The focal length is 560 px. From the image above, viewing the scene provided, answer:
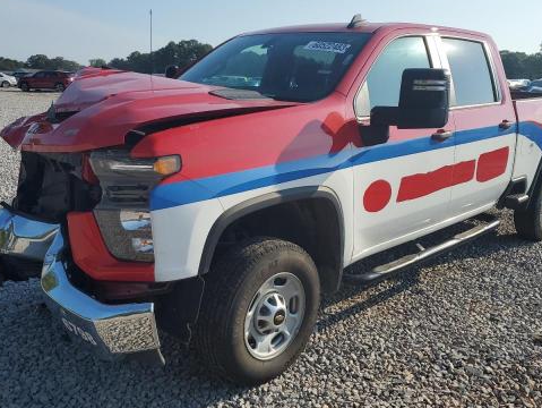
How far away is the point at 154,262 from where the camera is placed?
251 cm

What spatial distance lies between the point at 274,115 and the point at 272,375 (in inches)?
56.0

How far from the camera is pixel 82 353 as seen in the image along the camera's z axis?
3.42 meters

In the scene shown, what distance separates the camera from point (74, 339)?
8.73 ft

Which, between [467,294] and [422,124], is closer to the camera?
[422,124]

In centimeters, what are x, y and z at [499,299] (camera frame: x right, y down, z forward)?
(182, 76, 436)

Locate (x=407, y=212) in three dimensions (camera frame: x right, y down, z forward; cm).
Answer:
(94, 6, 379)

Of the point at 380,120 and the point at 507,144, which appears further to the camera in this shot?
the point at 507,144

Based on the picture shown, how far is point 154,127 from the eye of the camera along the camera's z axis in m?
2.57

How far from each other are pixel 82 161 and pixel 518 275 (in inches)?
153

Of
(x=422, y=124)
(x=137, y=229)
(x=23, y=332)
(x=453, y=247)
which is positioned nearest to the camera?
(x=137, y=229)

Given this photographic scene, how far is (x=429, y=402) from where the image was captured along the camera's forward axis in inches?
117

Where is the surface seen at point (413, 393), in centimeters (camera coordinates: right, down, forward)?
(80, 106, 305)

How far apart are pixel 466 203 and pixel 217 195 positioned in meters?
2.66

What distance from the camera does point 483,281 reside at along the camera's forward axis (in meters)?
4.72

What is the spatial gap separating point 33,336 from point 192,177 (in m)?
1.84

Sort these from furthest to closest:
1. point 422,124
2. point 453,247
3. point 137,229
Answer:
point 453,247 → point 422,124 → point 137,229

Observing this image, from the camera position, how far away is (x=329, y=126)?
10.2 ft

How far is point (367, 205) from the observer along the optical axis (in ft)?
11.2

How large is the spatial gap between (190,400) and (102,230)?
1070 mm

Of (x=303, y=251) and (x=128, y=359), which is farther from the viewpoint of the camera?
(x=303, y=251)

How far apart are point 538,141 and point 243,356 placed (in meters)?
3.86

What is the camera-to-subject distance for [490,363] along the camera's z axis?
3396 mm
